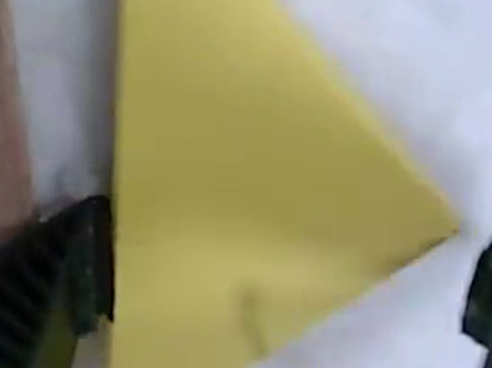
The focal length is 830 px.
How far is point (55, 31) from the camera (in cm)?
12.0
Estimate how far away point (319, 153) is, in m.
0.12
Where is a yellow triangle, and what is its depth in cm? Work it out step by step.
Location: (237, 214)
Edge pixels: (116, 142), (404, 150)
Span in pixels = √((404 - 116)² + (150 - 142)²) = 288 px
True span ≈ 4.2 cm
Distance from the camera = focal length × true span / span in pixels = 830 × 4.2 / 288 = 12.1 cm
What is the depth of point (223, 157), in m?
0.12
